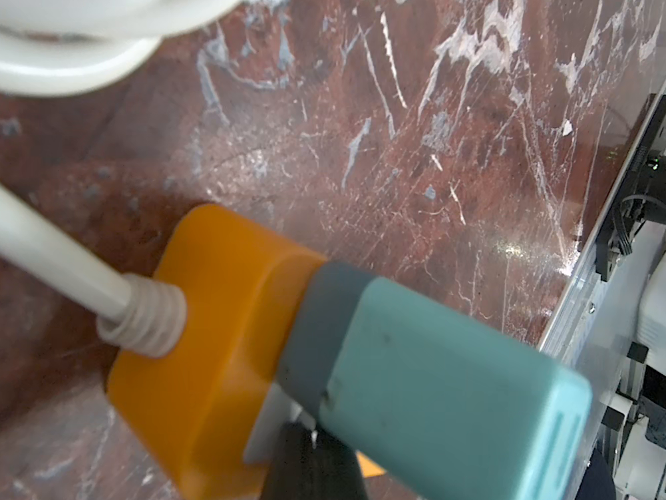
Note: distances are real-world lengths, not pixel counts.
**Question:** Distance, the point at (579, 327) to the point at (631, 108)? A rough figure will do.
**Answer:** approx. 0.19 metres

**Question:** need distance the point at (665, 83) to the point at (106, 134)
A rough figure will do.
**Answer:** approx. 0.58 metres

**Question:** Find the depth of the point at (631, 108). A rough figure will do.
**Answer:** approx. 0.40 metres

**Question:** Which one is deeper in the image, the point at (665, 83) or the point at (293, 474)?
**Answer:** the point at (665, 83)

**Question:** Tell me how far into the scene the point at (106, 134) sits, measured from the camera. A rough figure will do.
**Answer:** approx. 0.08 metres

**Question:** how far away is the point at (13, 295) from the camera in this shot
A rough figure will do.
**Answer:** approx. 0.08 metres

